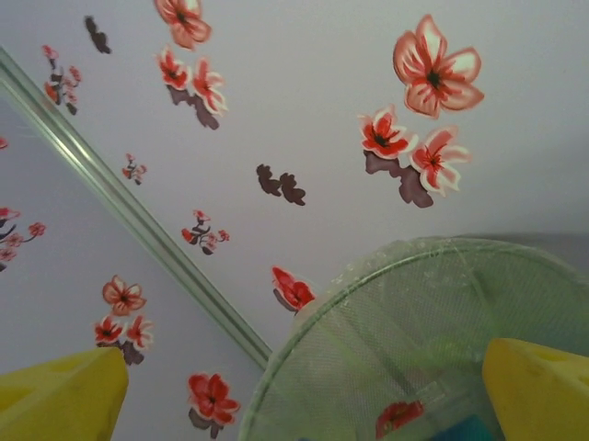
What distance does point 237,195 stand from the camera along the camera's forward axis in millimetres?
458

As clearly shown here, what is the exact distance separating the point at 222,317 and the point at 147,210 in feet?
0.771

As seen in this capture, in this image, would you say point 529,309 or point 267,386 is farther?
point 267,386

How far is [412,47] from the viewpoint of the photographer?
25.0 cm

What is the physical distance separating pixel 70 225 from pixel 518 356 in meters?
0.635

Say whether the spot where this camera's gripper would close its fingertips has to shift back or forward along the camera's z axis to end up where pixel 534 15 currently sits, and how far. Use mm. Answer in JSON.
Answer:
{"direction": "forward", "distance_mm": 112}

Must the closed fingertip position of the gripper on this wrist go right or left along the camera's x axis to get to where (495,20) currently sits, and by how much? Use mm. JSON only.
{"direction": "right", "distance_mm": 119}

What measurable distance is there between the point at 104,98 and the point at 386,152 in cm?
39.2

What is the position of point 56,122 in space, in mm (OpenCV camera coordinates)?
(-380, -156, 560)

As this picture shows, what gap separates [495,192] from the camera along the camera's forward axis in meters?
0.279

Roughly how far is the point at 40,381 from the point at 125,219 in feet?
1.924

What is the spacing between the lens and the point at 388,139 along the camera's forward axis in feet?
0.990

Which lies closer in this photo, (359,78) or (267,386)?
(359,78)

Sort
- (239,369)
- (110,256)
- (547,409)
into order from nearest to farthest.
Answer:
1. (547,409)
2. (110,256)
3. (239,369)

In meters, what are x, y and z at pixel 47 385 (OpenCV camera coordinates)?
(-0.050, 0.033, 0.070)

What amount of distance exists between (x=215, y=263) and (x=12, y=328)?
0.955 ft

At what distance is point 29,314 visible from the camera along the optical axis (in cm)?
50.6

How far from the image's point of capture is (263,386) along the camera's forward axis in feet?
1.028

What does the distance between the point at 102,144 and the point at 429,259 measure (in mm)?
505

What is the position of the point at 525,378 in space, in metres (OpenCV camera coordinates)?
(0.049, 0.034, 0.076)

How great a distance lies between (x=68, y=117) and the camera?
55.5 centimetres

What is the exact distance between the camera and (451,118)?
264 mm

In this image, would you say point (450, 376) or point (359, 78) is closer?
point (359, 78)

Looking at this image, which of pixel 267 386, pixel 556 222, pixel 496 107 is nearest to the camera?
pixel 496 107

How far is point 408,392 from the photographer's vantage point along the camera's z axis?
1.235ft

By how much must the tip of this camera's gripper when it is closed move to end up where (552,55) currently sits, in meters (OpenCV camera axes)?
(0.150, -0.135, 0.118)

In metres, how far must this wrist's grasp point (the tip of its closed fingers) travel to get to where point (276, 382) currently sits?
0.252
